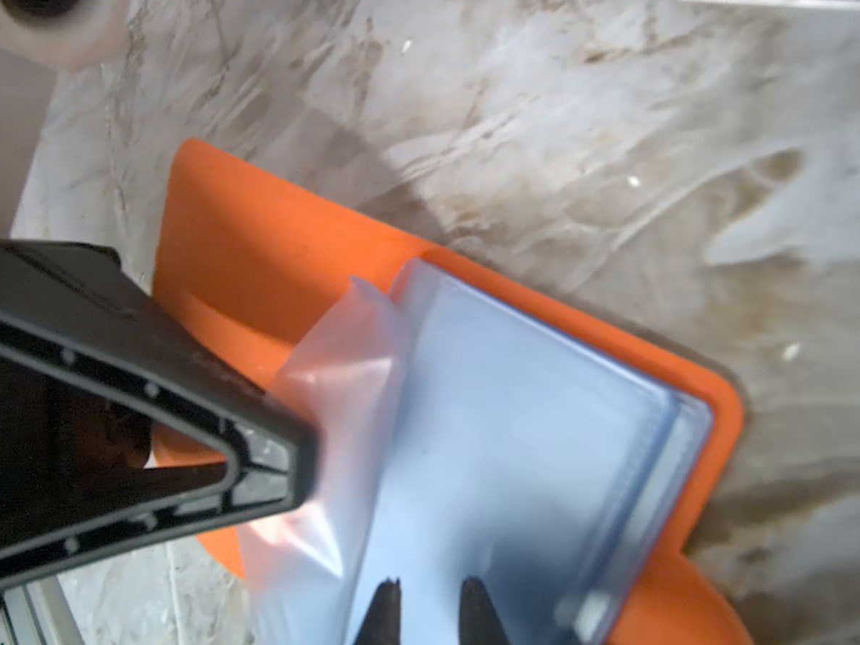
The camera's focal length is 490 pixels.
alignment move for the bluish sleeves at (534,441)?
A: 22 millimetres to the right, 24 millimetres up
B: 22 millimetres to the right, 24 millimetres down
C: 22 millimetres to the left, 24 millimetres up
D: 22 millimetres to the left, 24 millimetres down
-> A
How far to go forward till I'm level with the bluish sleeves at (534,441)?
A: 92 millimetres
B: 53 millimetres
C: 31 millimetres
D: 18 millimetres
-> D
